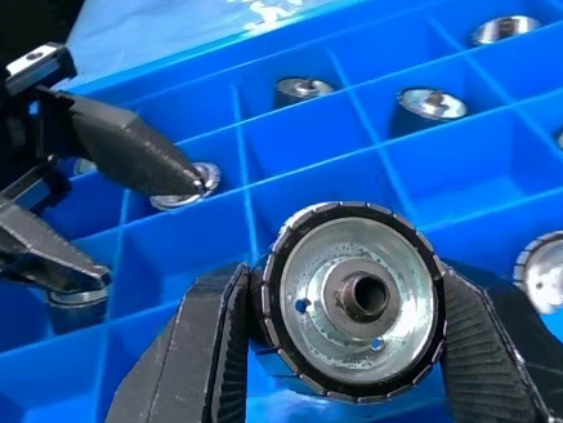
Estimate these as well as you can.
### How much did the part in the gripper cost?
I can't tell its cost from a photo.

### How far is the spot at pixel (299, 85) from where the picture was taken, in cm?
26.4 cm

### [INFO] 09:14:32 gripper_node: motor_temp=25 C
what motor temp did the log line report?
The log reported a motor temp of 25 C.

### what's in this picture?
A gripper's dark jaws hold a round metal part over a blue divided tray with more metal parts in its compartments, and another dark gripper reaches in from the left.

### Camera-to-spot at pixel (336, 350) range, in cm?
9.5 cm

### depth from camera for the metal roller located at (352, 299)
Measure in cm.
9.4 cm

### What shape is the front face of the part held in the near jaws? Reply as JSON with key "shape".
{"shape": "circle"}

